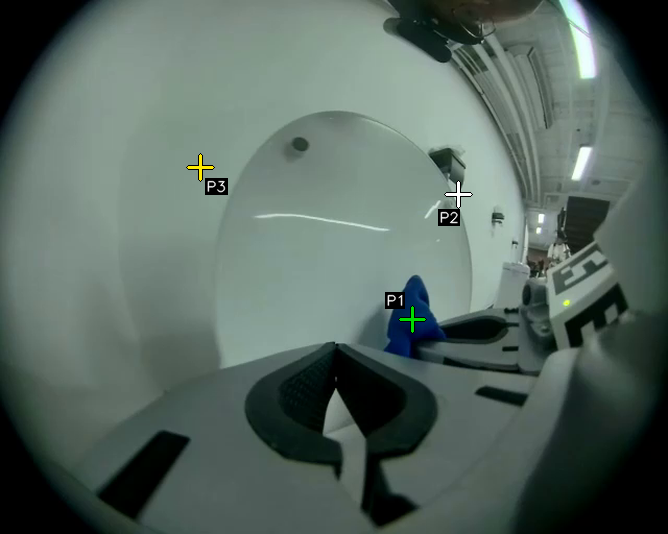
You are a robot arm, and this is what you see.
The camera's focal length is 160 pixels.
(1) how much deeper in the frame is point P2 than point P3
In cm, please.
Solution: 48.0
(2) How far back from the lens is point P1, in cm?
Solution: 13.3
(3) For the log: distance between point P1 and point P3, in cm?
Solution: 45.0
